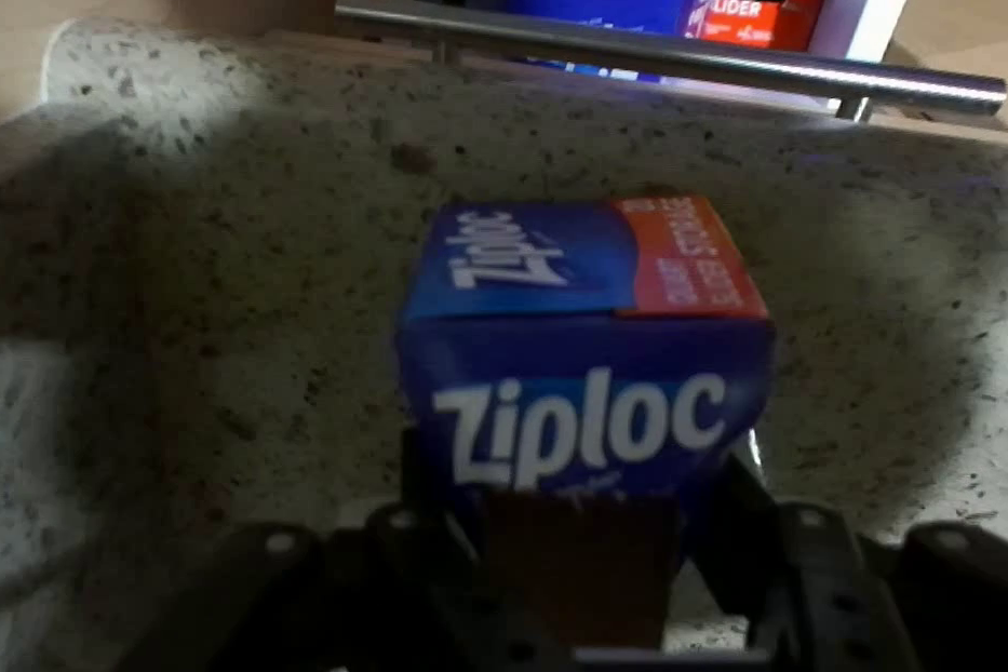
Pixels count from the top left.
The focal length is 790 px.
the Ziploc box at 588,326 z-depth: 12.4 cm
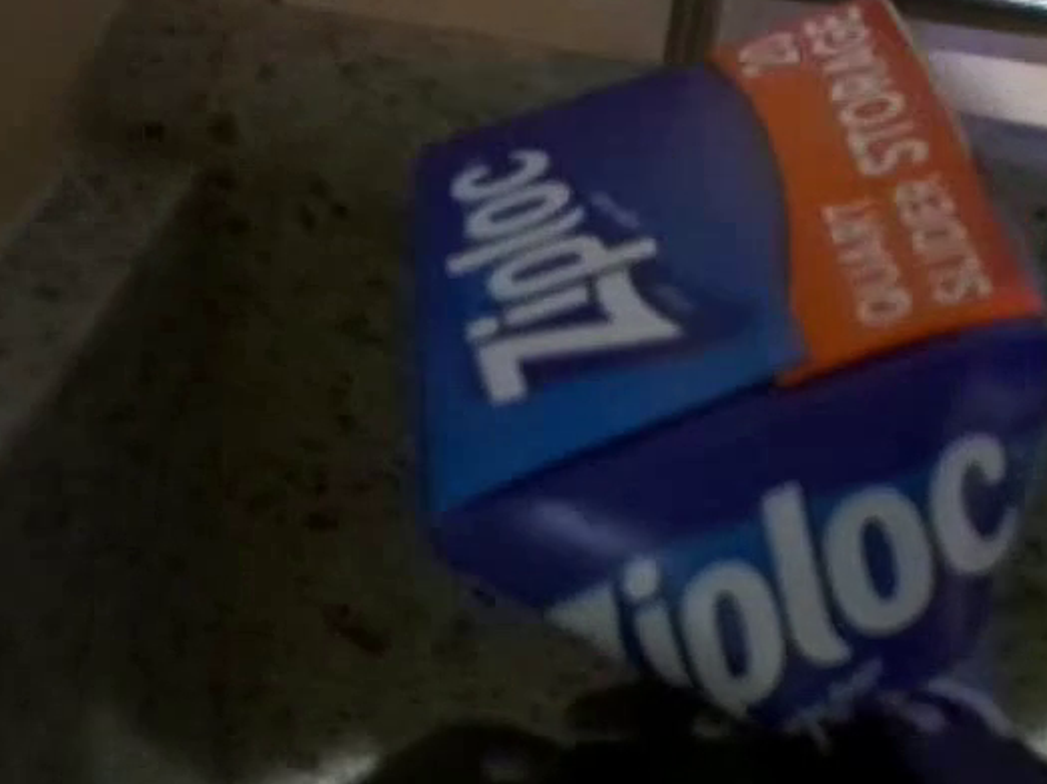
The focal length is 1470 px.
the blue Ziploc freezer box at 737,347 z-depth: 11.9 cm
